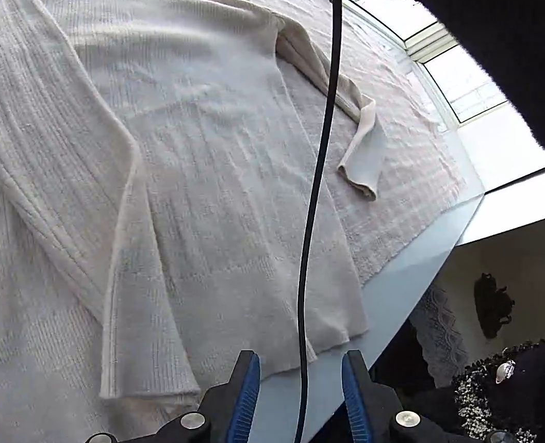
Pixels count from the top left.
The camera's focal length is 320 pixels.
Distance of point (x=92, y=204) from the lens?
1: 10.8 centimetres
2: 7.4 centimetres
3: 23.0 centimetres
4: 15.8 centimetres
-> 4
Which is more close to camera, point (x=198, y=330) or point (x=379, y=94)?
1: point (x=198, y=330)
2: point (x=379, y=94)
-> 1
depth of point (x=280, y=379)
1: 86.8 centimetres
2: 9.2 centimetres
3: 19.4 centimetres
4: 41.1 centimetres
-> 3
Which is nearer to the camera, would you say: point (x=54, y=388) or point (x=241, y=166)?
1: point (x=54, y=388)
2: point (x=241, y=166)
-> 1
Between point (x=280, y=379) and point (x=379, y=94), how far is it?
1: 50.2 centimetres
2: 25.8 centimetres
-> 1
I'd like the distance from the camera to point (x=253, y=377).
1: 10.2 centimetres
2: 5.3 centimetres
-> 1
What is the Euclidean distance between point (x=54, y=388) and point (x=198, y=330)?
1: 9.2 centimetres
2: 19.0 centimetres
-> 1
